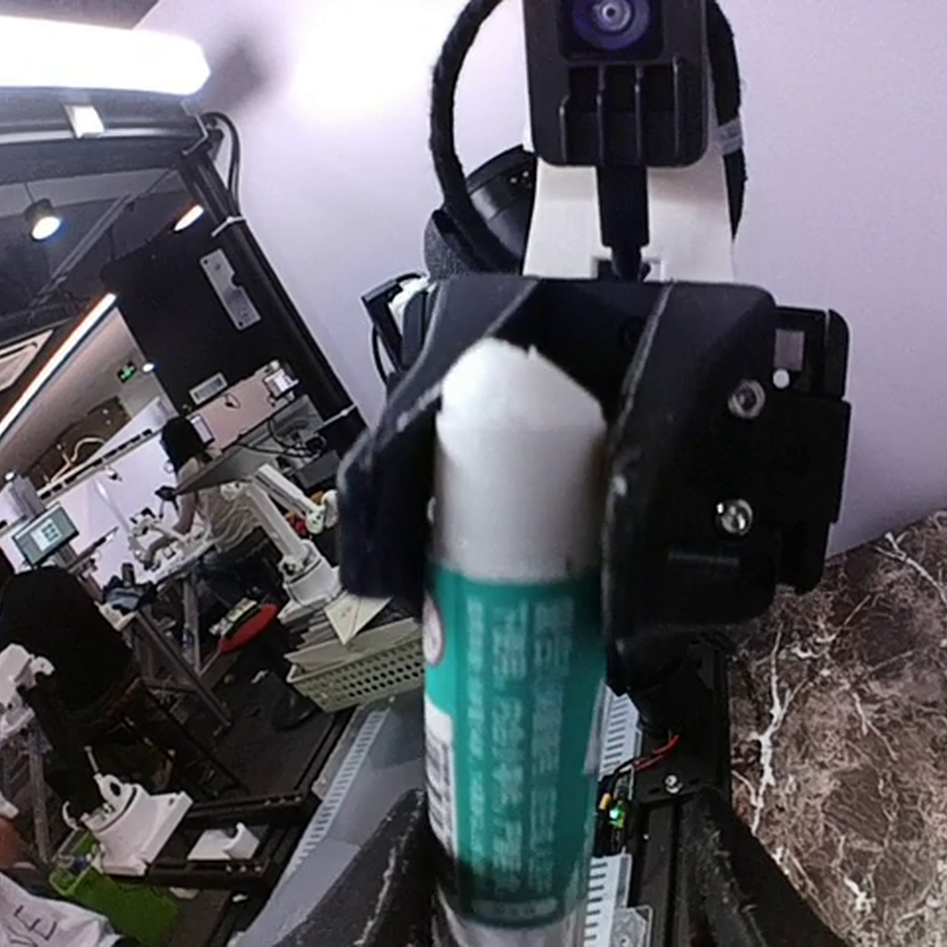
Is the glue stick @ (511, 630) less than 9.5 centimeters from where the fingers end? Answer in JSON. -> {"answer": true}
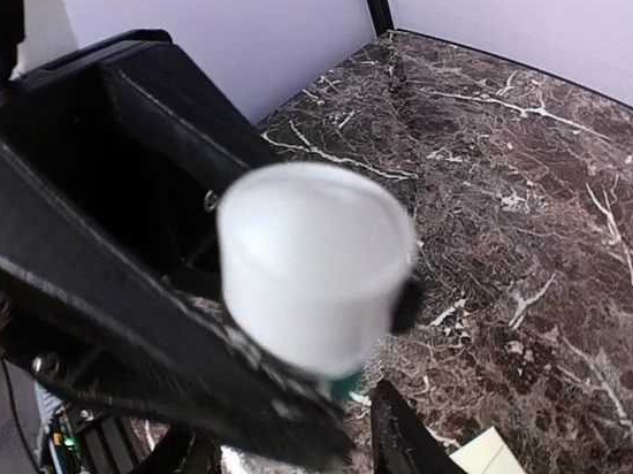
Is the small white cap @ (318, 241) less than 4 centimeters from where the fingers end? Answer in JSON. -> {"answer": false}
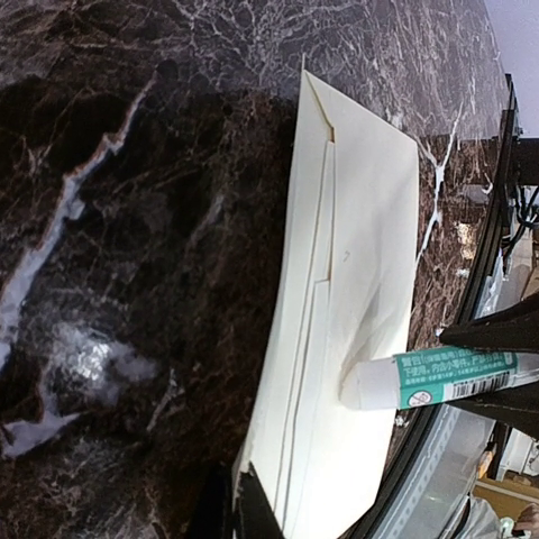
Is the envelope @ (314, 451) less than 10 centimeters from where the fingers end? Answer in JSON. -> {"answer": true}
